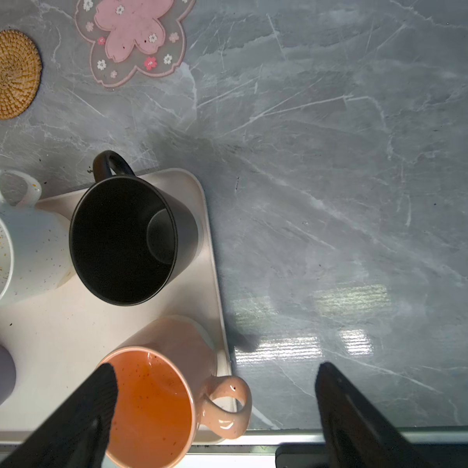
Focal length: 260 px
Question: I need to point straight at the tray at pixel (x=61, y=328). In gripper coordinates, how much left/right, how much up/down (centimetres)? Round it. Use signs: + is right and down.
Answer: [-18, 16]

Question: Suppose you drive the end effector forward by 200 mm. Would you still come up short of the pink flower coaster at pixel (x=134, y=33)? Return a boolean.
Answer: true

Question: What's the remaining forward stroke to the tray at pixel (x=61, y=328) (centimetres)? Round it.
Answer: 18

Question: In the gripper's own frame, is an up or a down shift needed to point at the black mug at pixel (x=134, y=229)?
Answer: down

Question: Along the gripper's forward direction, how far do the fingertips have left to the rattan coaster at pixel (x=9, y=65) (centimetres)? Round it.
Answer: 33

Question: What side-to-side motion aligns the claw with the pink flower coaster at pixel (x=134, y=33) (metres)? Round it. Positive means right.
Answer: -0.09

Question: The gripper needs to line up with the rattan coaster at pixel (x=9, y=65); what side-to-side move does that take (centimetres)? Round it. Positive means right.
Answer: -26

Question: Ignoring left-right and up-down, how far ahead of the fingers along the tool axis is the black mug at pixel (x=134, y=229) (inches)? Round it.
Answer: 7

